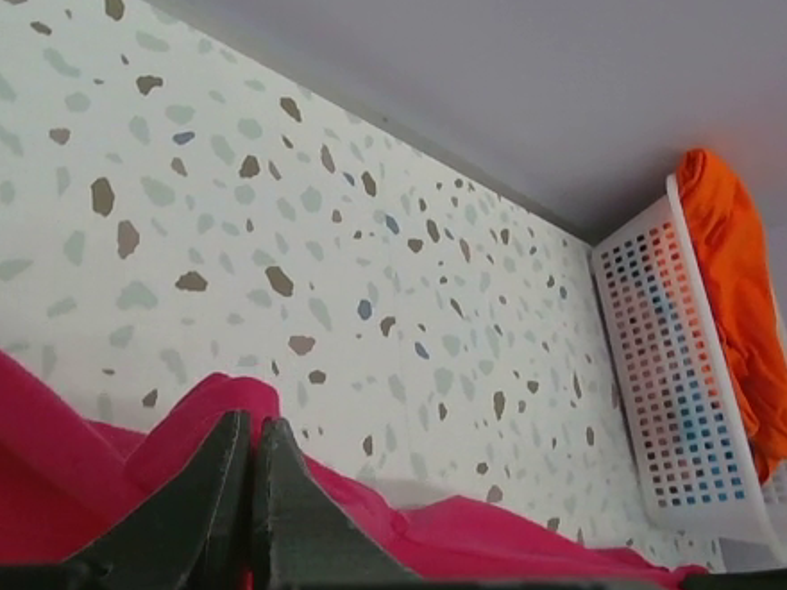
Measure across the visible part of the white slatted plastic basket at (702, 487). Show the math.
Real span: about 29.9 cm
Edge pixels: (650, 208), (754, 541)
Apparent span = sqrt((754 - 650)^2 + (541 - 208)^2) = 349 px
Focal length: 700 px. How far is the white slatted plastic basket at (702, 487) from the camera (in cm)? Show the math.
Depth = focal length * real span / apparent span = 700 * 29.9 / 349 = 60.0 cm
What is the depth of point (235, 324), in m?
0.37
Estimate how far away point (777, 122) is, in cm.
59.9
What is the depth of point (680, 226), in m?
0.62
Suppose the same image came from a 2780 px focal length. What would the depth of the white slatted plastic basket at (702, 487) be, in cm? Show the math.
Depth = focal length * real span / apparent span = 2780 * 29.9 / 349 = 238.2 cm
